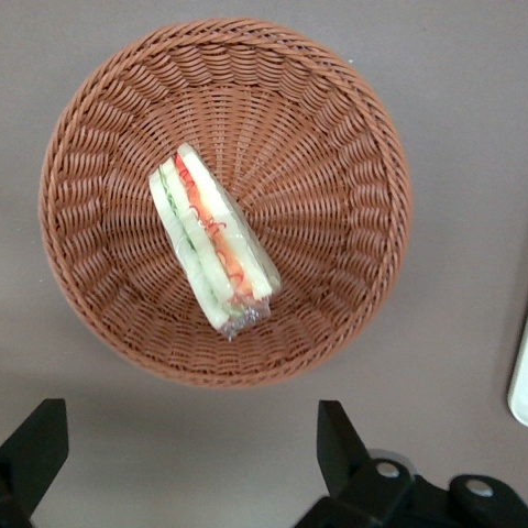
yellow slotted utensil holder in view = 0
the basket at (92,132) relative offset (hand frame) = 3.7 inches to the left, then 5.1 inches up, then 7.8 inches forward
